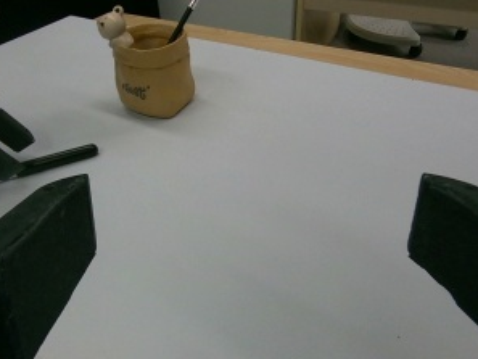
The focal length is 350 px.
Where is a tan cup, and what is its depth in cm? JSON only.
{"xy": [155, 81], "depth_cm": 34.2}
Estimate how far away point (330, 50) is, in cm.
51.2
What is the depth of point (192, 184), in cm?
29.4
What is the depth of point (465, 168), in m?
0.284
